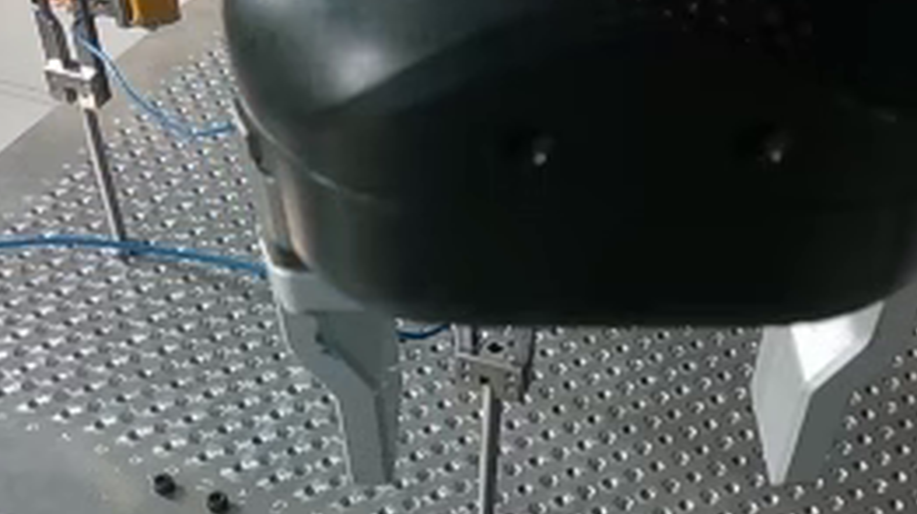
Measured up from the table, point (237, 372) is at 0.0 centimetres.
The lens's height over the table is 42.4 centimetres.
